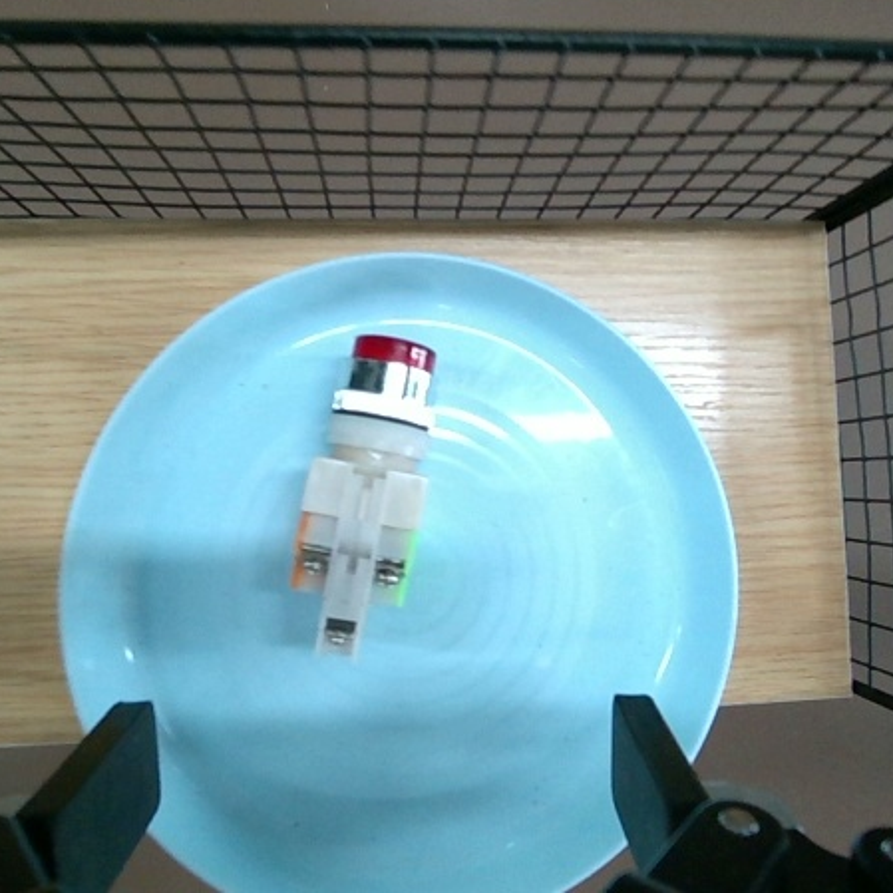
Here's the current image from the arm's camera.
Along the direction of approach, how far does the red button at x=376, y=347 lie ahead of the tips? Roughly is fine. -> About 5 centimeters.
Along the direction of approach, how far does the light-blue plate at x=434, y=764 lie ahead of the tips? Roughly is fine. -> About 6 centimeters.
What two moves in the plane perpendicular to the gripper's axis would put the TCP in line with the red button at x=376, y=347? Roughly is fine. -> 1 centimeter left, 8 centimeters up.
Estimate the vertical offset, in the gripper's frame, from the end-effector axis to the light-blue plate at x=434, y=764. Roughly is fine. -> 4 centimeters down.
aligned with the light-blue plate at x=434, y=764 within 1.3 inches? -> No.
